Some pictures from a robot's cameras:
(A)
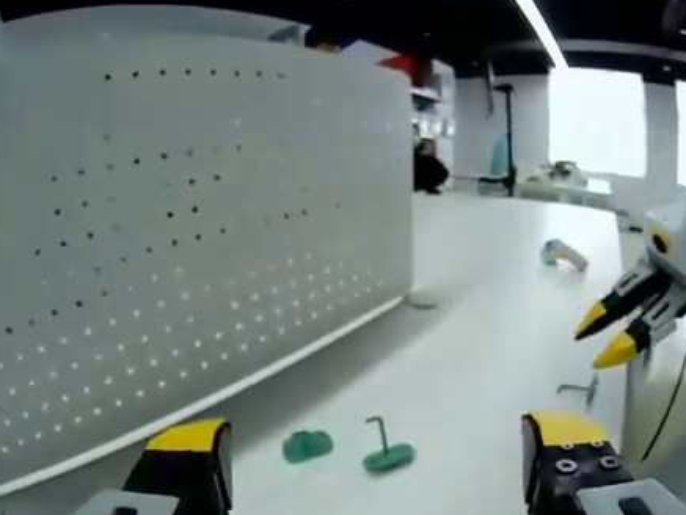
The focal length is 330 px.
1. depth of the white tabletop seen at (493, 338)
40.9 cm
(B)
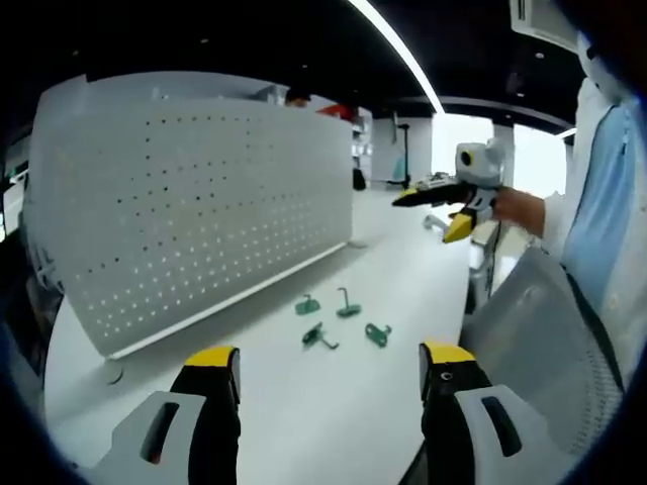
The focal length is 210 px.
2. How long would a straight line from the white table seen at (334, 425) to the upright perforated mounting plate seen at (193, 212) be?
34.2 cm
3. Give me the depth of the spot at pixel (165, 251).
25.7 cm
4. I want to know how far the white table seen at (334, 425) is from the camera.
16.7 cm
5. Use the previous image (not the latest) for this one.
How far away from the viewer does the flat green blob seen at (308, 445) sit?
25.5 cm
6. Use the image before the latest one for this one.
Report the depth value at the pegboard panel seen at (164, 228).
26.4 cm
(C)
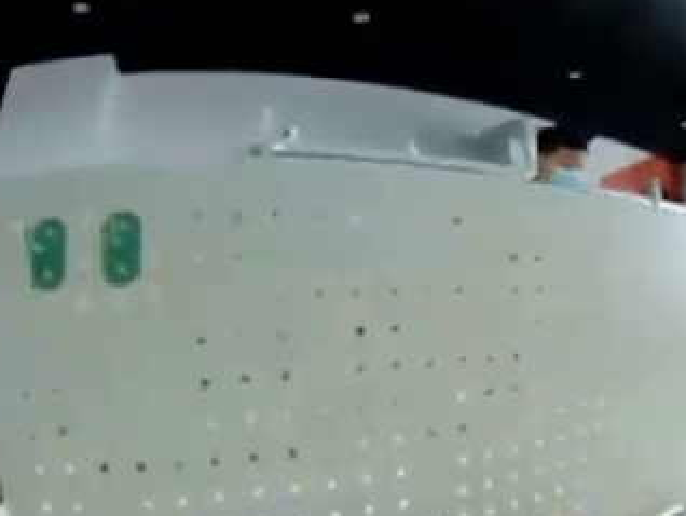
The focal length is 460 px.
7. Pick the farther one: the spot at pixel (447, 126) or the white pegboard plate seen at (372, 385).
The spot at pixel (447, 126)
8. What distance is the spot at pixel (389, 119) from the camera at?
300.2 cm
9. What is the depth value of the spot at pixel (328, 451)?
28.5 cm
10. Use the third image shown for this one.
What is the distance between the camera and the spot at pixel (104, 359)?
25.4 cm
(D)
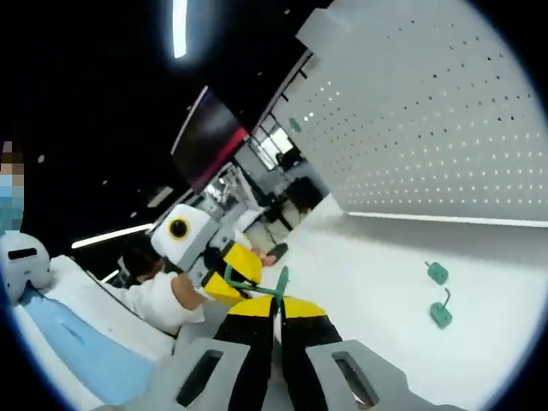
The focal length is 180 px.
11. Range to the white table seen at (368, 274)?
30.8 cm
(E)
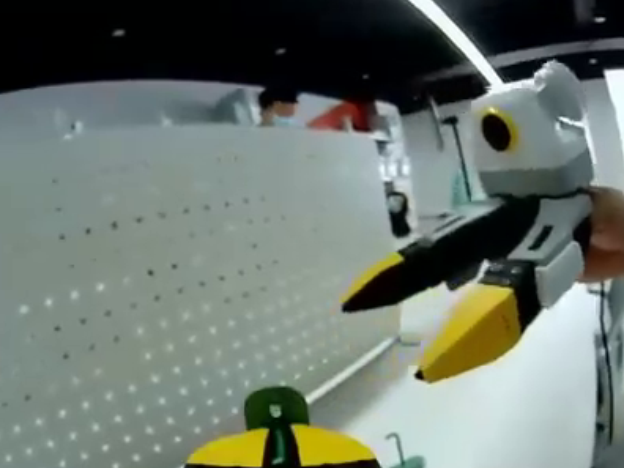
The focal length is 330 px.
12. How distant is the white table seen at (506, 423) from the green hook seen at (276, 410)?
32.9 cm
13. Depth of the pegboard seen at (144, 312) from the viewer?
28.0 cm
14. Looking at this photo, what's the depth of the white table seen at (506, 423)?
28.7 cm
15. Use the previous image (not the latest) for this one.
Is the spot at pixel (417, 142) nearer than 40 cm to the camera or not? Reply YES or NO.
YES
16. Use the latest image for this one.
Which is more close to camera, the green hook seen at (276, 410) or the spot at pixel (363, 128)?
The green hook seen at (276, 410)
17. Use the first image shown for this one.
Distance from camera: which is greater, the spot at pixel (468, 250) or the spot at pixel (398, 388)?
The spot at pixel (468, 250)
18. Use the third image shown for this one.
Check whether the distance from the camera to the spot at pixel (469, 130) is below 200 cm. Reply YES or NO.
NO
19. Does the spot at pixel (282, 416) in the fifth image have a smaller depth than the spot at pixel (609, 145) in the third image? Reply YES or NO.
YES
